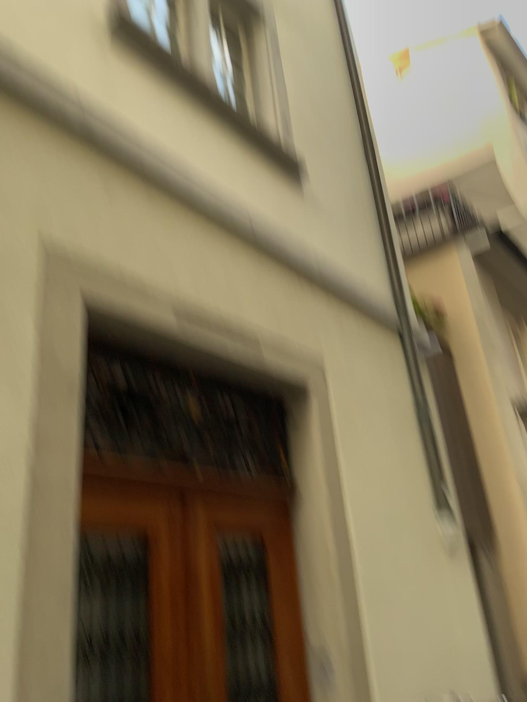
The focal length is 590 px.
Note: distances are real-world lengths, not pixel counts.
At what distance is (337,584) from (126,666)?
50.6 inches

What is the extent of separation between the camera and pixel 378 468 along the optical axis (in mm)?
3947

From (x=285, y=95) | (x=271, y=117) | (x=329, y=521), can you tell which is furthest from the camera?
(x=285, y=95)

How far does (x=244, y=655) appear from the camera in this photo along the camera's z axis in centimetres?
292

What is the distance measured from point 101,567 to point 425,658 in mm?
2311

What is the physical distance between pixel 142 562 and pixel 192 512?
351 millimetres

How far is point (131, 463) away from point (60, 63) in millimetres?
1857

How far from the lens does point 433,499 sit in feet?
14.6

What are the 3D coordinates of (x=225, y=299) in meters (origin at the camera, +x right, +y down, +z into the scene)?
(-0.21, -0.27, 3.14)

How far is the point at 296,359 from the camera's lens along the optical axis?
352 cm

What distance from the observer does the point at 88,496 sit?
2.43m

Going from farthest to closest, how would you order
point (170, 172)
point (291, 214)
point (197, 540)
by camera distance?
point (291, 214) > point (170, 172) > point (197, 540)

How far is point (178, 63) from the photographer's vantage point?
3715 millimetres

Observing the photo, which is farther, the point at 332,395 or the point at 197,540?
the point at 332,395

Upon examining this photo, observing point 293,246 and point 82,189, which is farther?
point 293,246

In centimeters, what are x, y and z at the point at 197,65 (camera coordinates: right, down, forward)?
(-46, -195, 405)

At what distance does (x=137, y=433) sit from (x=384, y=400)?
2244mm

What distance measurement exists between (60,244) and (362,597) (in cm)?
242

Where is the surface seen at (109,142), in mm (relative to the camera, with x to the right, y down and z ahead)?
(-729, -973, 2768)

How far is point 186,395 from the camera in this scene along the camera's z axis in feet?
10.0

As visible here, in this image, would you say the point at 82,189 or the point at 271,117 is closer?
the point at 82,189

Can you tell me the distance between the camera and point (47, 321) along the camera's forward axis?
2213 millimetres

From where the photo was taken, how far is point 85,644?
2297mm
